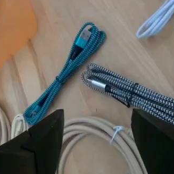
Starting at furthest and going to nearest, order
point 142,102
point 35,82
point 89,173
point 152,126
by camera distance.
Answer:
1. point 35,82
2. point 89,173
3. point 142,102
4. point 152,126

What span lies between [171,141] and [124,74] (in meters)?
0.140

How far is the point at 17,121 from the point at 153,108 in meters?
0.200

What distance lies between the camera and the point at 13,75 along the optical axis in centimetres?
30.4

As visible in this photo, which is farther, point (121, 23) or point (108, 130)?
point (121, 23)

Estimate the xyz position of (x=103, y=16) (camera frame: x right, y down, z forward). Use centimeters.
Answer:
(2.1, -9.5, 23.0)

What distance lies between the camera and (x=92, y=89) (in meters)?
0.220

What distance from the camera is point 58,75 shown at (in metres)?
0.235

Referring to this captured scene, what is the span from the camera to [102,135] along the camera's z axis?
187 millimetres

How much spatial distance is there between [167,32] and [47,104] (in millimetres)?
171

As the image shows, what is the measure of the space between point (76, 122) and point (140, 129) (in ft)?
0.406

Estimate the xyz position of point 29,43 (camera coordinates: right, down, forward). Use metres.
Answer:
(-0.101, -0.076, 0.297)

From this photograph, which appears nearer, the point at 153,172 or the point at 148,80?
the point at 153,172

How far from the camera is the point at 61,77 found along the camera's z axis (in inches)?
9.07

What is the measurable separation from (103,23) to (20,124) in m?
0.193

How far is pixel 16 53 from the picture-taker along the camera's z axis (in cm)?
31.0

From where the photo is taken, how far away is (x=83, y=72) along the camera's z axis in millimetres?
213

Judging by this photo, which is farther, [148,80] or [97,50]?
[97,50]

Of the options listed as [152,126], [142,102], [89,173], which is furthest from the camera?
[89,173]

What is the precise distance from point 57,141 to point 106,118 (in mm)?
123

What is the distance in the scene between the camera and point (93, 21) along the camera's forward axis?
23.7 centimetres

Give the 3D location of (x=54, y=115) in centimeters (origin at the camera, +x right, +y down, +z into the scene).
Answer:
(-1.8, 1.5, 9.3)

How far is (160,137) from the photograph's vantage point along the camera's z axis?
75 mm
